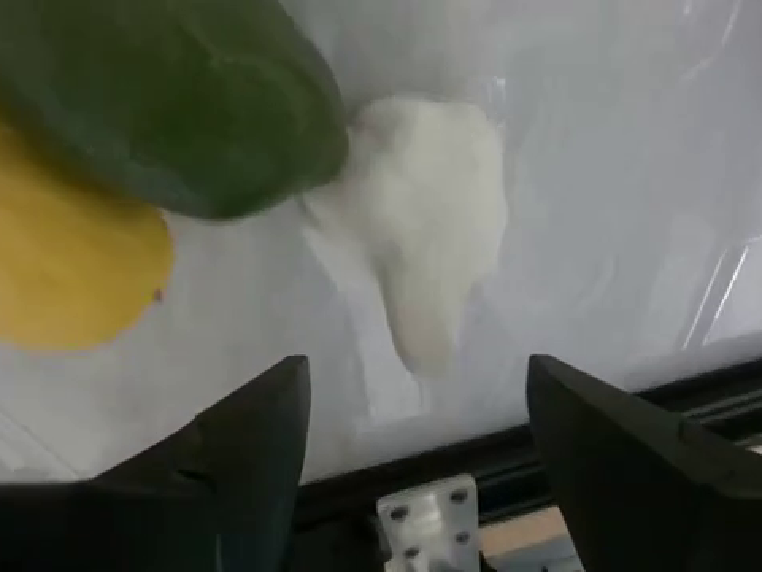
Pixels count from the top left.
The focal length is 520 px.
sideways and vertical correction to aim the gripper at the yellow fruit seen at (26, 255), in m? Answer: left: 0.077 and up: 0.027
